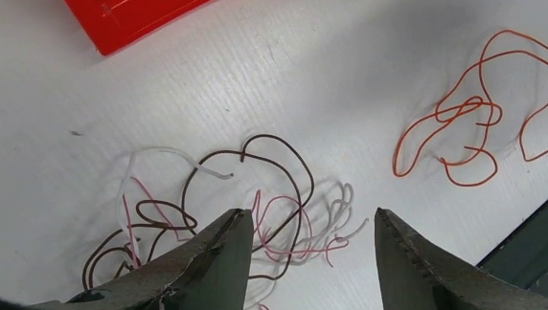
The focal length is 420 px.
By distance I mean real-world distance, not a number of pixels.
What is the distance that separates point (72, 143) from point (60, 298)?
0.09 metres

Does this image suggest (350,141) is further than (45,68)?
Yes

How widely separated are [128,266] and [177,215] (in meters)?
0.04

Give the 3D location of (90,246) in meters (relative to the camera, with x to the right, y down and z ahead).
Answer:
(-0.110, 0.056, 0.262)

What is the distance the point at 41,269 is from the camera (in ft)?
0.84

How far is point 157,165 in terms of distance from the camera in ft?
0.88

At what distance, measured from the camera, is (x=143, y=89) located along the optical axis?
0.26 meters

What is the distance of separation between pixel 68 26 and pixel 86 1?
5.3 centimetres

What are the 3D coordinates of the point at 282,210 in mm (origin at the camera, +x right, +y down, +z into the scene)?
(6, 39, 297)

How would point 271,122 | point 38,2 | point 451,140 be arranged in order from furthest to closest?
1. point 451,140
2. point 271,122
3. point 38,2

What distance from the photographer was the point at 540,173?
373mm

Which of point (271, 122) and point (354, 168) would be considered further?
point (354, 168)

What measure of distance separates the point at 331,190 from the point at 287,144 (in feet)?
0.19

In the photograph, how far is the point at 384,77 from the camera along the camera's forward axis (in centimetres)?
31.0

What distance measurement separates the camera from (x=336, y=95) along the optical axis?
29.9 centimetres

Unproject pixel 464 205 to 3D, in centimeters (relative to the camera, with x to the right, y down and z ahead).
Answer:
(16.7, 4.4, 34.8)

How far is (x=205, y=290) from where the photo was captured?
0.09 metres

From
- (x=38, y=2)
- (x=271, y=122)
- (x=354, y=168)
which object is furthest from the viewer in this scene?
(x=354, y=168)

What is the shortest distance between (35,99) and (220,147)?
106mm

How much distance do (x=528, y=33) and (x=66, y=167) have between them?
377 mm

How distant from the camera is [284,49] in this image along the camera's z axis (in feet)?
0.93

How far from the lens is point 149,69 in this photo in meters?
0.26

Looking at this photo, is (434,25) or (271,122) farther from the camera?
(434,25)
